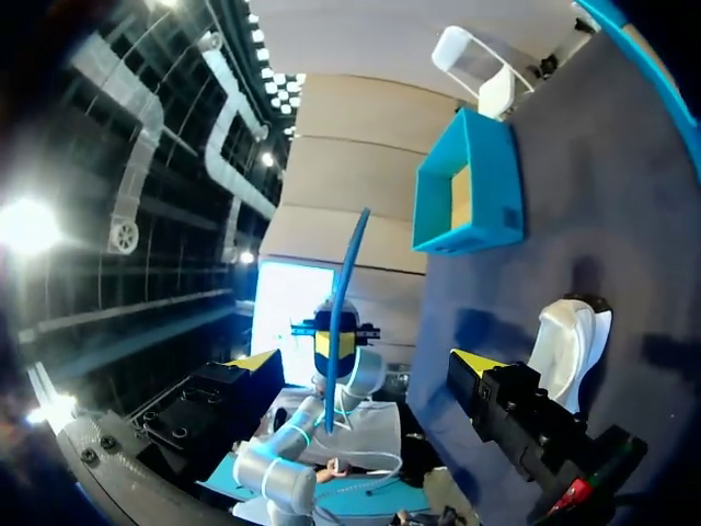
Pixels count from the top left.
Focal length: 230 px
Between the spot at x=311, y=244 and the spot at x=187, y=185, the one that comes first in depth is the spot at x=311, y=244.
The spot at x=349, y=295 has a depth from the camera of 2.01 m.
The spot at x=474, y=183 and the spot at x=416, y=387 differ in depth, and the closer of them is the spot at x=474, y=183.
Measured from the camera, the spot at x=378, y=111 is 2.09 m away.
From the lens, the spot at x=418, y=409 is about 0.79 m away.
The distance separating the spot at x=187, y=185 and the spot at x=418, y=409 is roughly 5.24 m.
